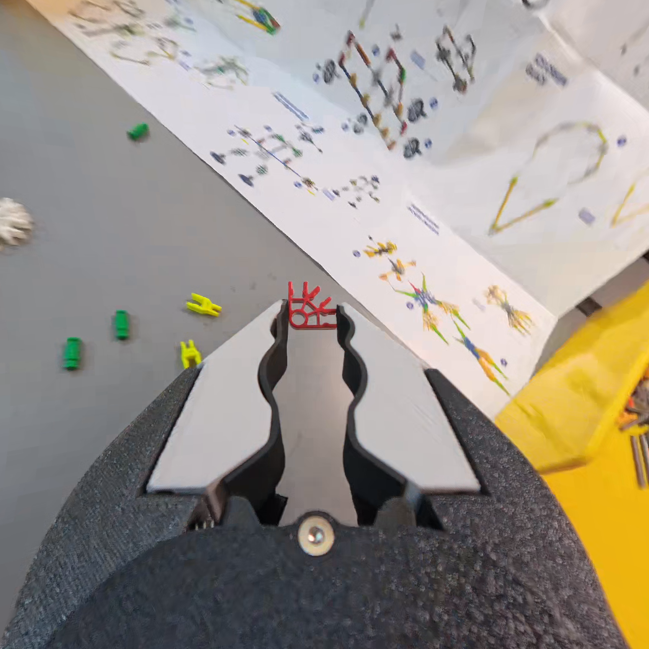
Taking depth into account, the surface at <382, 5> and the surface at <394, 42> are 3 centimetres apart.
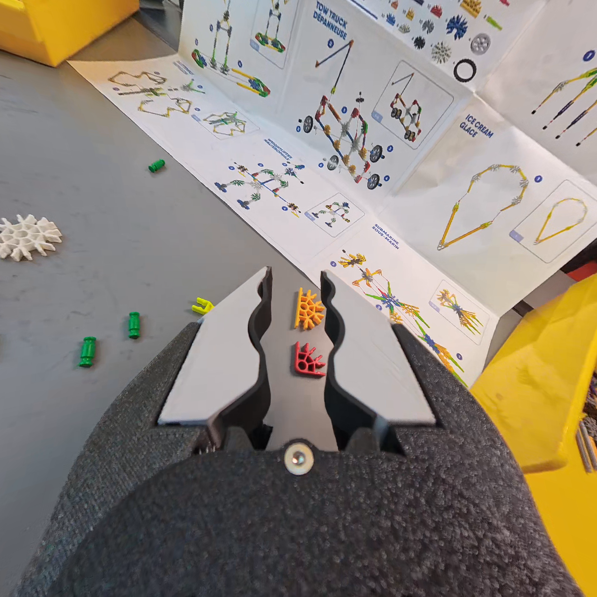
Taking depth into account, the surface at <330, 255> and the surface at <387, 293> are 7 centimetres apart.
